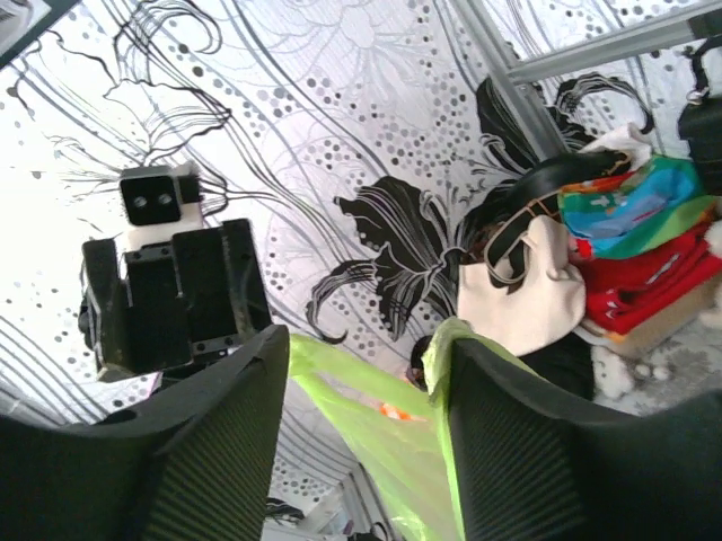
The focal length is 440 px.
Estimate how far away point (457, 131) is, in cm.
86.4
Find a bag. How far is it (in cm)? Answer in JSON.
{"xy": [701, 118], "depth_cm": 53.4}
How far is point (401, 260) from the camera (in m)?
0.900
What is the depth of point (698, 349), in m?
0.657
